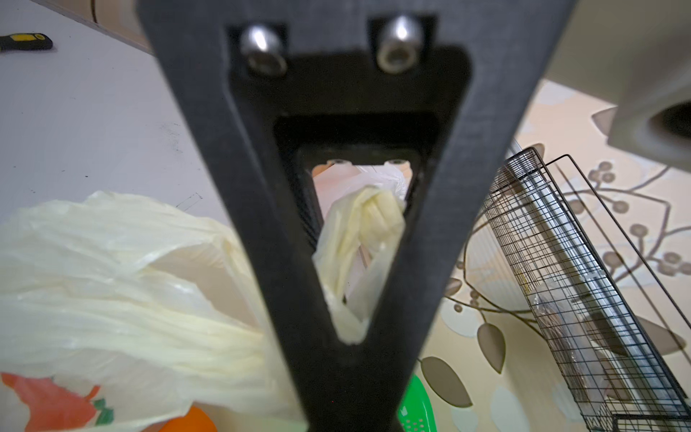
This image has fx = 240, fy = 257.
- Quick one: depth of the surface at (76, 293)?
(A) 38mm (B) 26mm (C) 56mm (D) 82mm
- D
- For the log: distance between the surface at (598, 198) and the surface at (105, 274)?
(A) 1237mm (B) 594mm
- B
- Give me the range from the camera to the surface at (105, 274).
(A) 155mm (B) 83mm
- B
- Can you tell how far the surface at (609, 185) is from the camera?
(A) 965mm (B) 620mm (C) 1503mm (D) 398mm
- D
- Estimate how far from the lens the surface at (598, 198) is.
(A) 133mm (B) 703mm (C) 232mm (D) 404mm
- D
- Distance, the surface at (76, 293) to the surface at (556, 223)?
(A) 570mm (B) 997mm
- A
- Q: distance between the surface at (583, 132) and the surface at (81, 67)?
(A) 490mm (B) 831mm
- B
